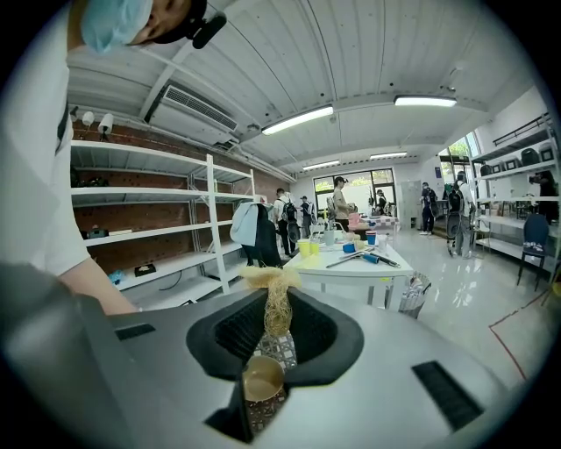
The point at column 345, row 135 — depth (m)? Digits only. 2.782
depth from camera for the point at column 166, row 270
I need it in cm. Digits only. 109.2
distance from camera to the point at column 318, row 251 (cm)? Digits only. 81.6
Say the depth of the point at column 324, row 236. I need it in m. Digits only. 0.942
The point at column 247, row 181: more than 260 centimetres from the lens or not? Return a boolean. true
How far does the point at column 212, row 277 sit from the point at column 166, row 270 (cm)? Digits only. 94.6
